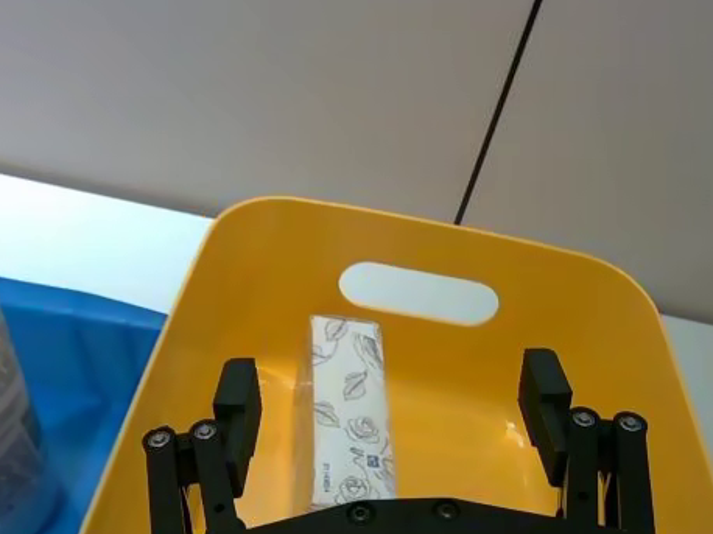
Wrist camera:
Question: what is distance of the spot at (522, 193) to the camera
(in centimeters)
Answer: The spot at (522, 193) sits about 39.7 cm away.

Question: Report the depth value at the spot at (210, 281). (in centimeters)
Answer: I'd say 25.5 cm.

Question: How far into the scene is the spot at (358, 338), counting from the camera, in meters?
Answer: About 0.283 m from the camera.

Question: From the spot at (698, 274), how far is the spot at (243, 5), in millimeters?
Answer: I'd say 349 mm.

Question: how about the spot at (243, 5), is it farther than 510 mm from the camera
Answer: no

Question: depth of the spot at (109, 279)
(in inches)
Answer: Approximately 14.7 in.

